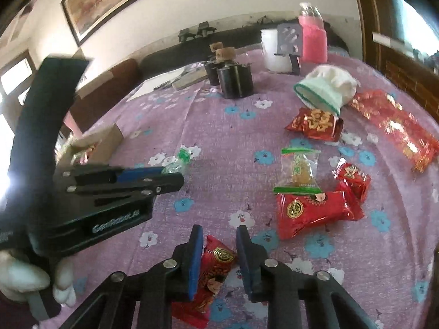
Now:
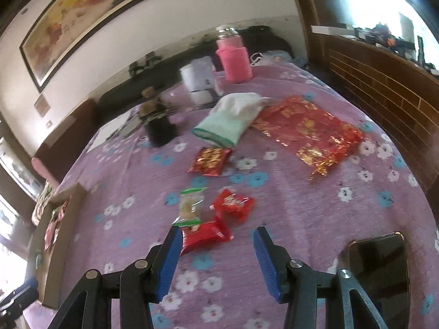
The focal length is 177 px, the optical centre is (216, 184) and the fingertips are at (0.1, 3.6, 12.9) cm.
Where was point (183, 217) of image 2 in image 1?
[294, 181]
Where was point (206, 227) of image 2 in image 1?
[336, 198]
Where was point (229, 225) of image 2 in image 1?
[356, 202]
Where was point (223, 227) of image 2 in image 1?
[351, 202]
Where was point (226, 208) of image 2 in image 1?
[350, 180]
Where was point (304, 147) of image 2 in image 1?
[403, 140]
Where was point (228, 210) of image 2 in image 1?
[351, 183]
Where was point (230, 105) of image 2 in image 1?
[332, 75]
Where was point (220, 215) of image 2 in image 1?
[345, 186]
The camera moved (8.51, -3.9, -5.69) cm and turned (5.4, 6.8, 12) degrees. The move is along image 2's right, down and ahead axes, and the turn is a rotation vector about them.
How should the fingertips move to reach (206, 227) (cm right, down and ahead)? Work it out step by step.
In image 1: (336, 198)
Lens distortion: too large to triangulate
Depth ≈ 17.3 cm
Right of the camera = (x − centre x) × depth / focal length = (206 − 216) × 17.3 / 177 = -1.0 cm
Down from the camera = (y − centre y) × depth / focal length = (227 − 184) × 17.3 / 177 = 4.2 cm
Offset = (right, down, depth) − fingertips = (-1.0, 4.2, 17.3) − (0.1, 3.6, 12.9) = (-1.1, 0.6, 4.4) cm
Is that point where the fingertips would close? no
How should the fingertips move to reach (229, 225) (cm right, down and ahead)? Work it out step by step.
In image 1: (356, 202)
Lens distortion: too large to triangulate
Depth ≈ 18.6 cm
Right of the camera = (x − centre x) × depth / focal length = (229 − 216) × 18.6 / 177 = 1.4 cm
Down from the camera = (y − centre y) × depth / focal length = (225 − 184) × 18.6 / 177 = 4.3 cm
Offset = (right, down, depth) − fingertips = (1.4, 4.3, 18.6) − (0.1, 3.6, 12.9) = (1.3, 0.7, 5.7) cm
Is that point where the fingertips would close? no
